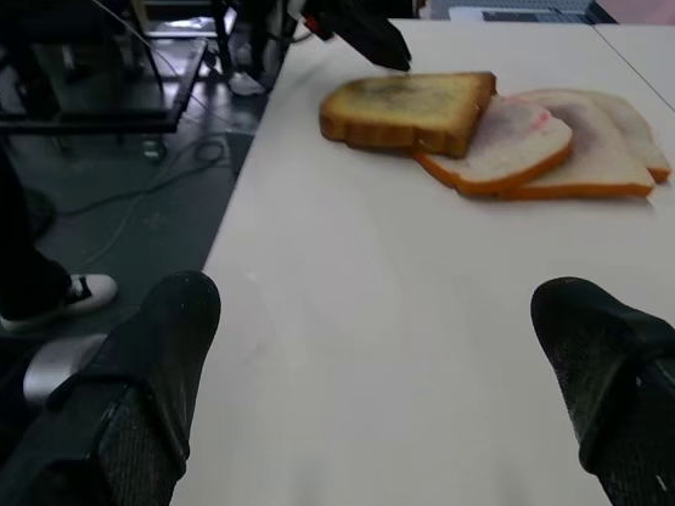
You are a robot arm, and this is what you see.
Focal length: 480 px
The range from the camera to point (71, 313) is 118.5 cm.
Of point (393, 425) and point (134, 378), the lower depth value goes to point (134, 378).
As far as I can tell, point (378, 494) is 19.8 cm from the camera.
